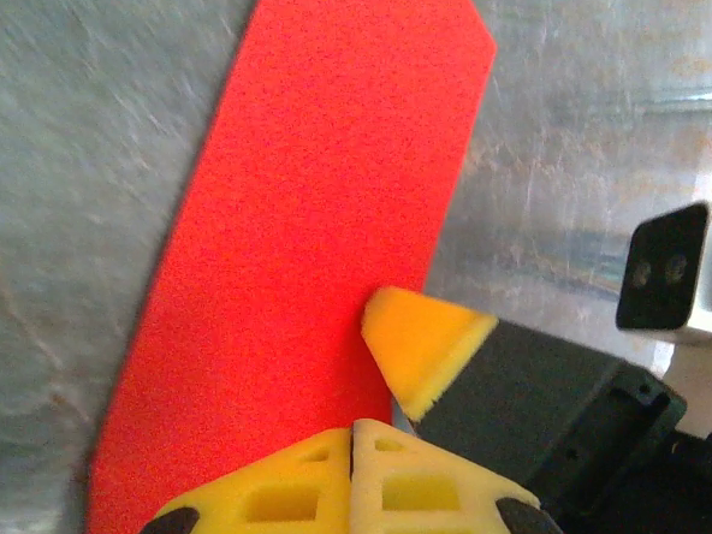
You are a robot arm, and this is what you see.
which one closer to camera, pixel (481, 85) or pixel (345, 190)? pixel (345, 190)
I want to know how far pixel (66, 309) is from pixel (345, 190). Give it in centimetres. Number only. 7.5
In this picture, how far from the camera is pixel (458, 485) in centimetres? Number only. 6.9
